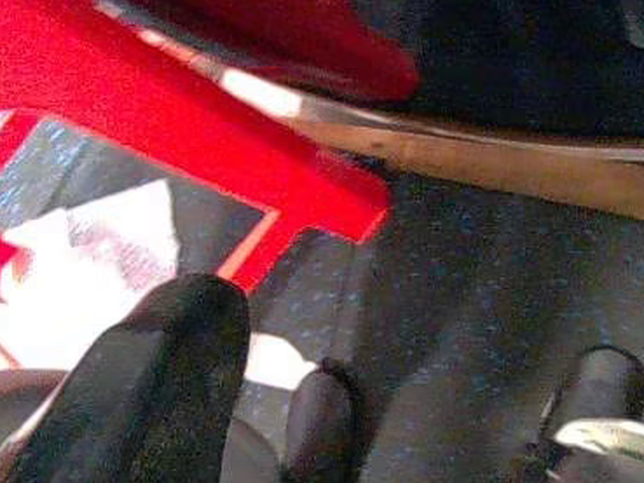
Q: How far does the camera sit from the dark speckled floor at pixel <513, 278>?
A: 628 mm
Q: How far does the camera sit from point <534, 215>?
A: 628 mm
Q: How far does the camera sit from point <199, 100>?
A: 451 mm
